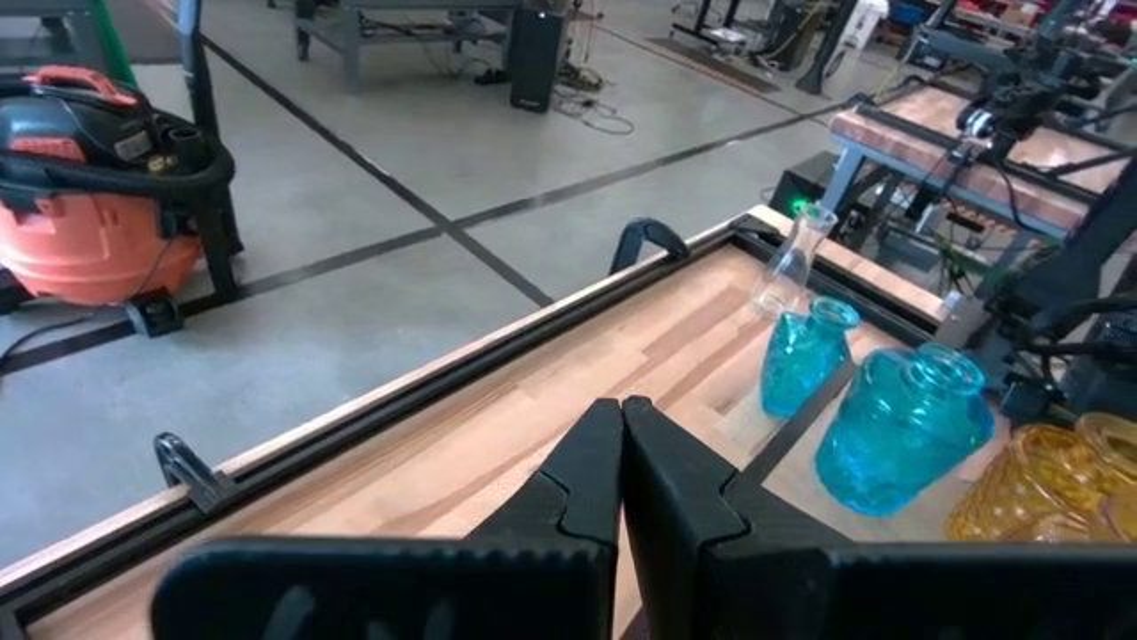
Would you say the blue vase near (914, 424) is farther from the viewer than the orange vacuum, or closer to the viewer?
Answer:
Closer.
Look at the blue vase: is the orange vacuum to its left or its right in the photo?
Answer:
Left.
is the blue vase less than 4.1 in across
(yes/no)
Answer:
Yes.
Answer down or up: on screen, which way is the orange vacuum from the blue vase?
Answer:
Up.
